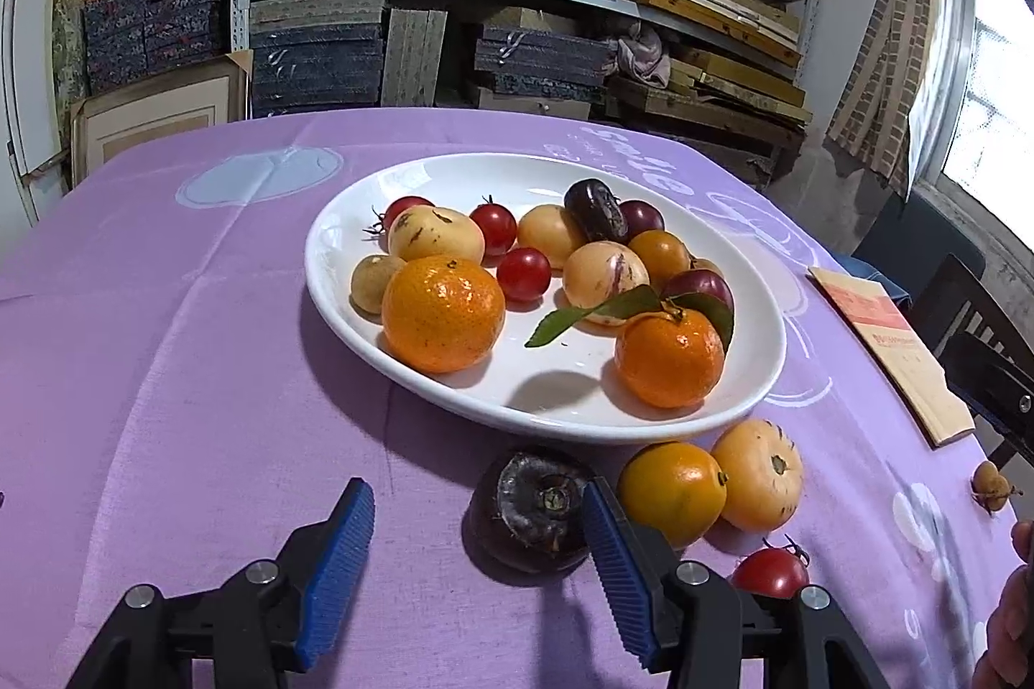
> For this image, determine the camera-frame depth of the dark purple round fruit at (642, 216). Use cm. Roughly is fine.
It's roughly 24 cm from the lens.
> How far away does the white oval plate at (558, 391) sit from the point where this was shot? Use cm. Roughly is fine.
Estimated at 18 cm.
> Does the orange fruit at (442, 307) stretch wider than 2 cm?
Yes.
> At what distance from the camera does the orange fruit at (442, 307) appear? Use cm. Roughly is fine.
Approximately 15 cm.
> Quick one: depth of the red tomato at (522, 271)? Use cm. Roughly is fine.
About 21 cm from the camera.
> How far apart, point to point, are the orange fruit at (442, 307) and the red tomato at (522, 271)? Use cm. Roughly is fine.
My estimate is 7 cm.
